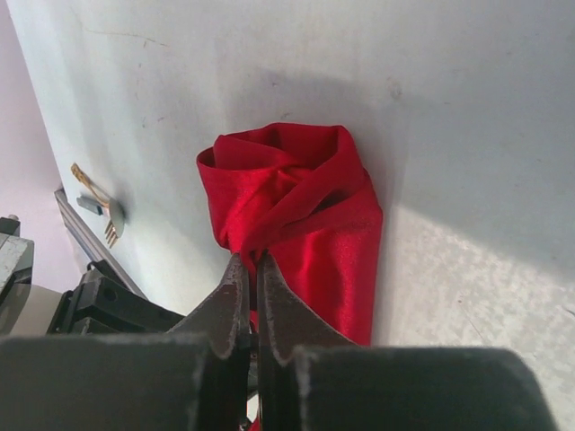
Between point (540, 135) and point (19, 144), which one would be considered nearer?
point (540, 135)

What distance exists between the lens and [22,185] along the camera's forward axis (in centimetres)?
63.2

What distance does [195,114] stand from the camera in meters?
0.225

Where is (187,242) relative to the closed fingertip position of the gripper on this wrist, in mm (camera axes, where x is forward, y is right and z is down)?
(158, -68, 5)

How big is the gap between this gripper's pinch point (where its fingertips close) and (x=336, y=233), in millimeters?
33

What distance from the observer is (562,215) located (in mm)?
109

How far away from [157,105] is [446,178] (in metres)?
0.200

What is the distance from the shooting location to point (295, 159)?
0.146 m

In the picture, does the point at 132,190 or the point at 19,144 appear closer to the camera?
the point at 132,190

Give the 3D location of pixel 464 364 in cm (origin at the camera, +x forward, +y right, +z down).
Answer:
(3.3, 1.5, 1.2)

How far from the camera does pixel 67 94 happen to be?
39.9cm

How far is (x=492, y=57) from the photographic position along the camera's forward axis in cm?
10.6

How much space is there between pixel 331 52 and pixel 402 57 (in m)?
0.028

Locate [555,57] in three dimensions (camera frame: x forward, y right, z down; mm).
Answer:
(97, 64, -38)

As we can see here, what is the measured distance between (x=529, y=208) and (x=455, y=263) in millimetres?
32

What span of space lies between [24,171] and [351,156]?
26.86 inches

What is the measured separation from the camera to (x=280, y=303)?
9.6cm

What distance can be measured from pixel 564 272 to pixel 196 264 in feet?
0.814

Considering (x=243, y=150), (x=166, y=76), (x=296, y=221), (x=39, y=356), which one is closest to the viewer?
(x=39, y=356)

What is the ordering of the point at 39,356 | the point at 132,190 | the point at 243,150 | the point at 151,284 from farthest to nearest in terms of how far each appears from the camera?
the point at 151,284
the point at 132,190
the point at 243,150
the point at 39,356

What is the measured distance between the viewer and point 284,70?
16.2 cm

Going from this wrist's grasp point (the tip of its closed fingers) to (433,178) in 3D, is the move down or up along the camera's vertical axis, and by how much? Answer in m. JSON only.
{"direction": "up", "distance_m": 0.029}

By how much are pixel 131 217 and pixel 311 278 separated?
0.290m

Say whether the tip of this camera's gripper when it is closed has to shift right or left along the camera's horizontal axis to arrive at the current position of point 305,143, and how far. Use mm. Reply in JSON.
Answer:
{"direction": "right", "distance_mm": 20}

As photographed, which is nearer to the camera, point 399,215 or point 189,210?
point 399,215

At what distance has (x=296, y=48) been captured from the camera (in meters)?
0.153

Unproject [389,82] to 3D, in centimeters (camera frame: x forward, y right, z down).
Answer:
(13.0, 3.3, -4.4)
